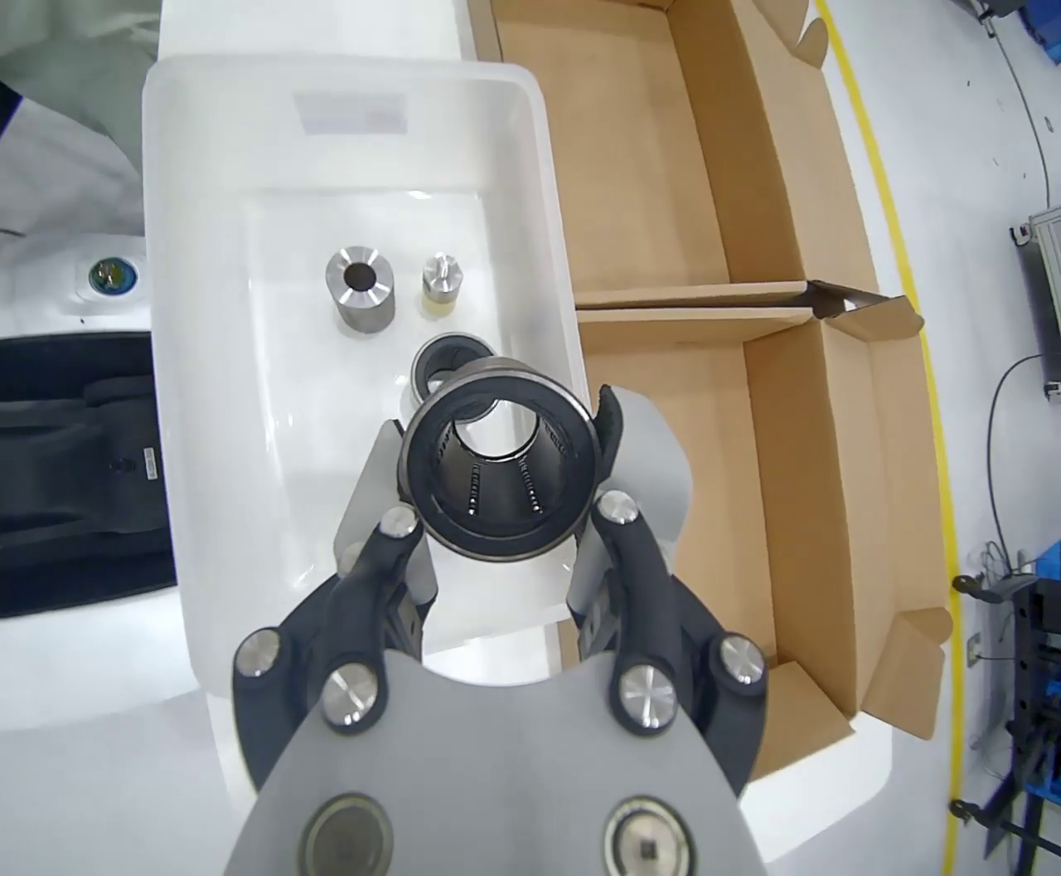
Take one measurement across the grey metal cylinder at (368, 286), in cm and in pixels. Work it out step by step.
Physical size ≈ 3.6 cm
Edges: (334, 301), (393, 276)
Apparent size = √((393 - 334)² + (301 - 276)²) = 64 px
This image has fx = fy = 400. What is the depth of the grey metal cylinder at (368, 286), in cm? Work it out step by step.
Distance = focal length × physical size / apparent size = 400 × 3.6 / 64 = 22.5 cm
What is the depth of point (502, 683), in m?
0.288
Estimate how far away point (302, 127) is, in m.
0.222
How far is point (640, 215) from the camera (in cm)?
33.7
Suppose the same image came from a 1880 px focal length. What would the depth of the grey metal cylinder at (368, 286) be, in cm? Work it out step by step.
Distance = focal length × physical size / apparent size = 1880 × 3.6 / 64 = 105.8 cm
